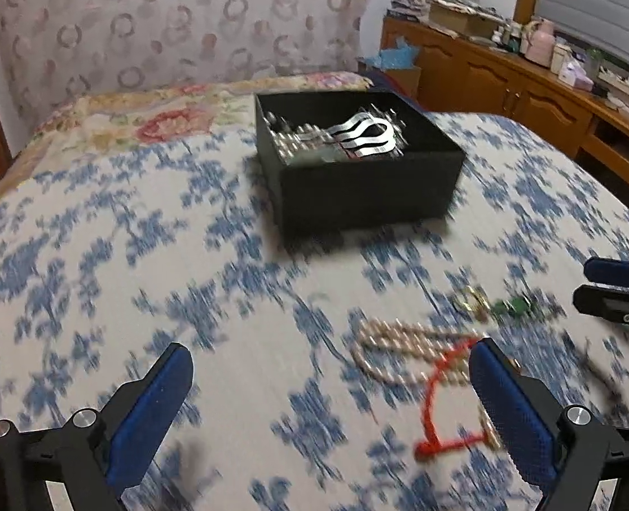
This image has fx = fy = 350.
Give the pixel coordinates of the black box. (360, 179)
